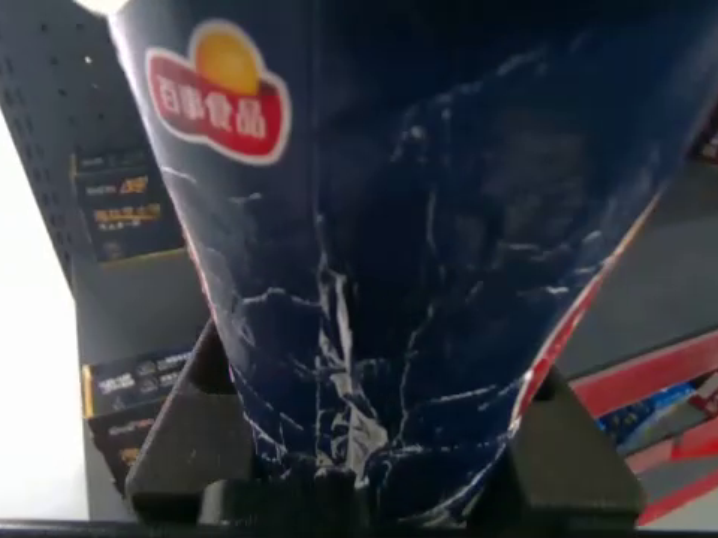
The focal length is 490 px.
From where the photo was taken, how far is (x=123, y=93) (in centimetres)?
39.2

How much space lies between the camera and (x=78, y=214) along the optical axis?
1.395ft

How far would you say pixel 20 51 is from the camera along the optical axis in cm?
33.9

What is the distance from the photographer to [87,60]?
14.35 inches

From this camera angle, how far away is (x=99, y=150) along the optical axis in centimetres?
40.7

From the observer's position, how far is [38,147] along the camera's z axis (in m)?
0.381

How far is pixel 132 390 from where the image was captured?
10.97 inches

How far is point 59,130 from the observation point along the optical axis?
0.382m

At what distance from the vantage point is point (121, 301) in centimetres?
45.8
